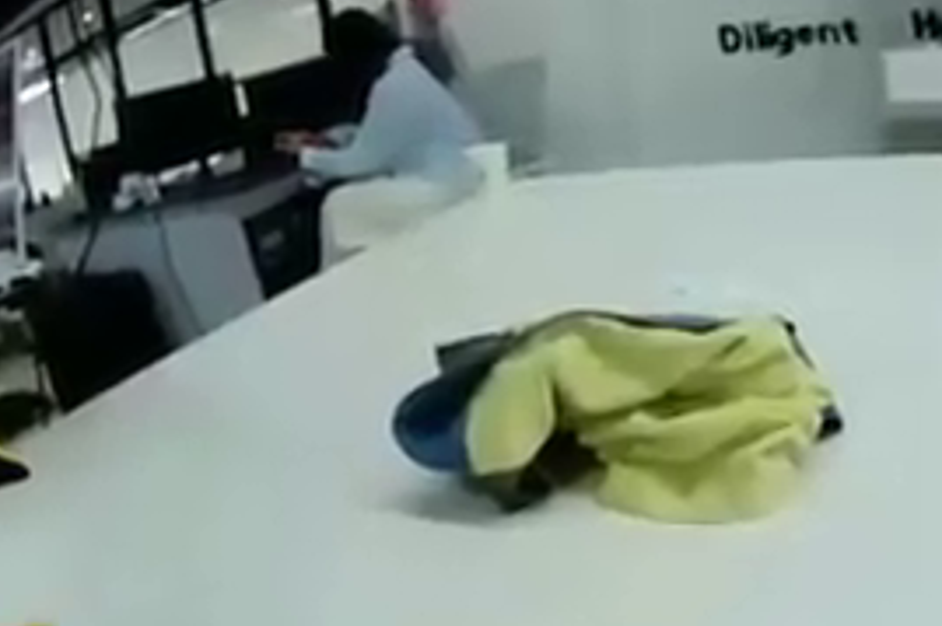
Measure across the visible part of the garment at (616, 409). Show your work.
True span ≈ 9.3 cm
Opposite edges: (613, 509), (620, 320)
Span in pixels = √((620 - 613)² + (509 - 320)²) = 189 px
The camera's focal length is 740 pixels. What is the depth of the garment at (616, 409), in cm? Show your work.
Depth = focal length · true span / span in pixels = 740 · 9.3 / 189 = 36.4 cm
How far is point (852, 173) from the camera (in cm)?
91.7
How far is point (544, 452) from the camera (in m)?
0.404
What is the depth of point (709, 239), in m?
0.744
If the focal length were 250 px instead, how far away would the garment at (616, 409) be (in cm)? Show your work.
Depth = focal length · true span / span in pixels = 250 · 9.3 / 189 = 12.3 cm
